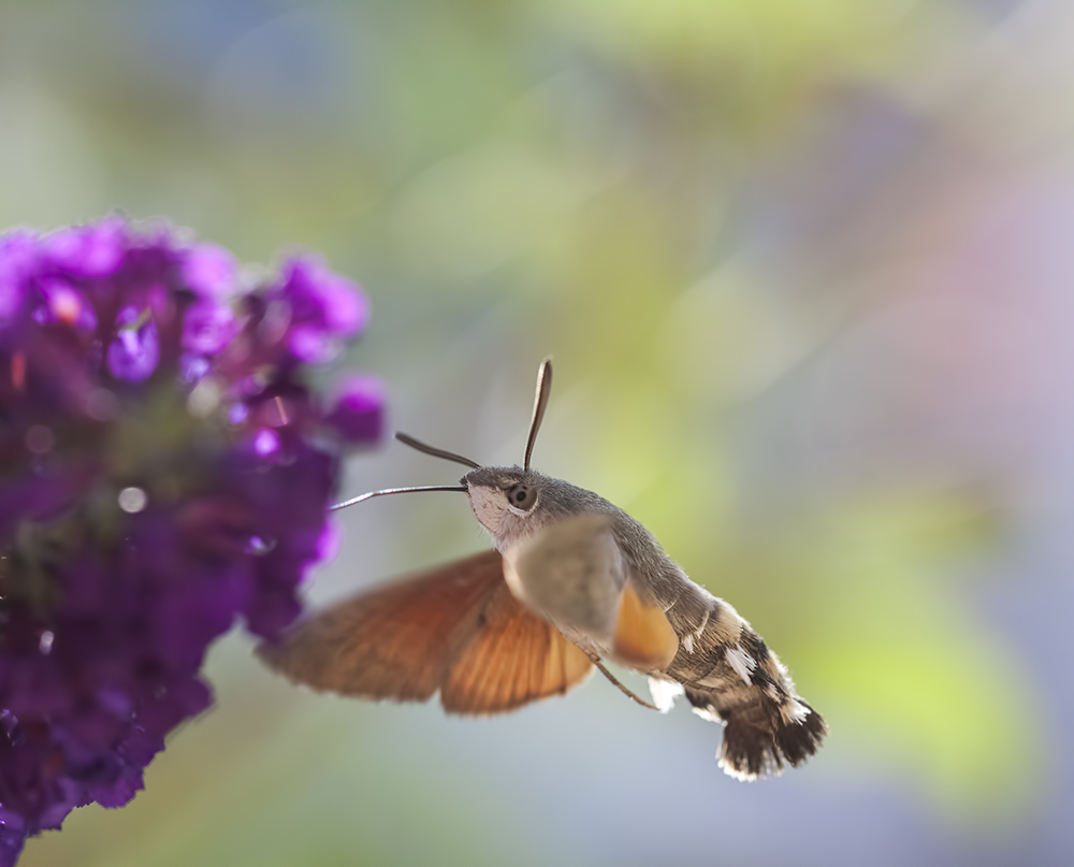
What distance is the point at (x=130, y=555) from the camera at? -> 95 mm.
From the viewpoint of this shot, is the hummingbird hawk-moth under 260 mm away? -> Yes.
What's the distance from my viewpoint to the small purple floret at pixel (x=133, y=347)? -> 101 mm.
Find out if the point at (x=143, y=673) is farther than 240 mm from the camera -> No.
Estimate depth: the point at (x=658, y=638). -> 113 mm.
How far do you reckon the hummingbird hawk-moth at pixel (x=555, y=622) is from the small purple floret at pixel (x=133, y=347)? -> 36 mm.
